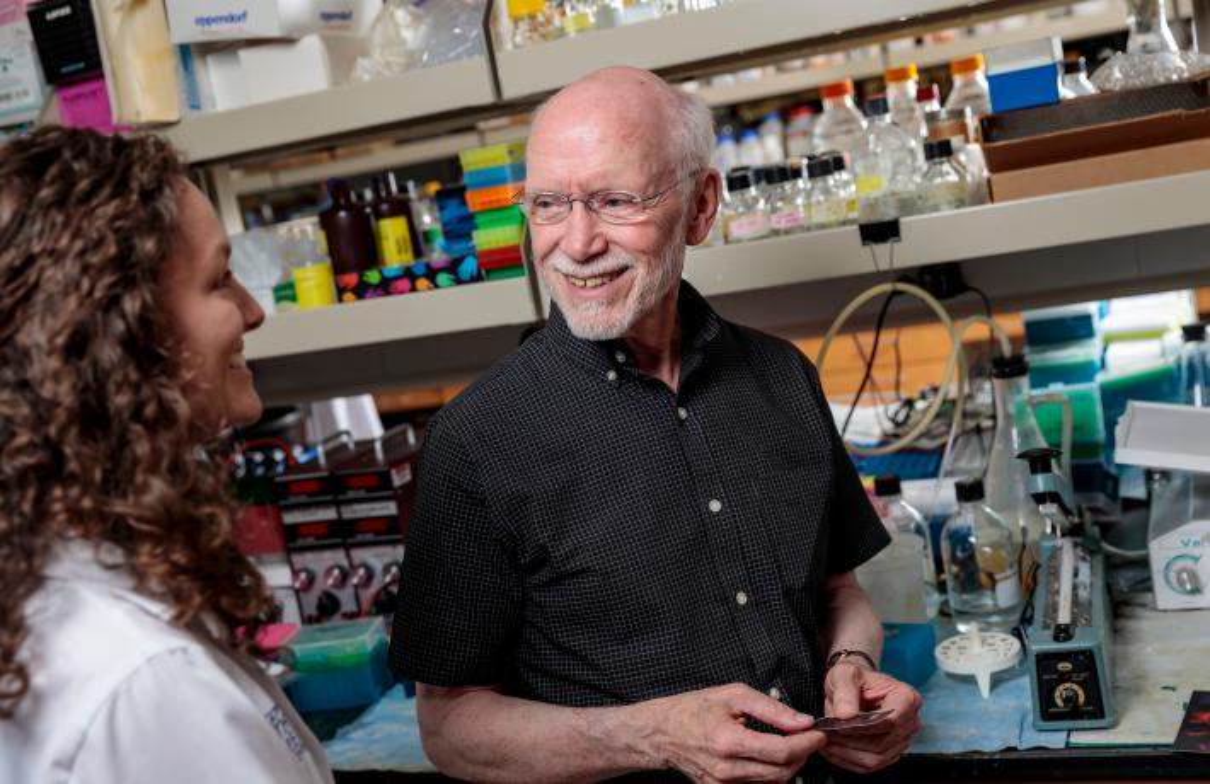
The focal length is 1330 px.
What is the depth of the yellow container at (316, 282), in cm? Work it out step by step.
Endpoints: (314, 262), (314, 307)
True span ≈ 8.6 cm
Span in pixels = 307 - 262 = 45 px
Depth = focal length * true span / span in pixels = 1330 * 8.6 / 45 = 254.2 cm
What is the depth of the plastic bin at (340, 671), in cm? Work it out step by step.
Endpoints: (287, 681), (394, 681)
True span ≈ 18.6 cm
Span in pixels = 394 - 287 = 107 px
Depth = focal length * true span / span in pixels = 1330 * 18.6 / 107 = 231.2 cm
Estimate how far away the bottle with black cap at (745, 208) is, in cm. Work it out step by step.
Endpoints: (739, 166), (748, 240)
True span ≈ 13.2 cm
Span in pixels = sqrt((748 - 739)^2 + (240 - 166)^2) = 75 px
Depth = focal length * true span / span in pixels = 1330 * 13.2 / 75 = 234.1 cm
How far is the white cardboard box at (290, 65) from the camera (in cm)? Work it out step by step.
Endpoints: (242, 77), (330, 61)
True span ≈ 16.9 cm
Span in pixels = sqrt((330 - 242)^2 + (77 - 61)^2) = 89 px
Depth = focal length * true span / span in pixels = 1330 * 16.9 / 89 = 252.6 cm
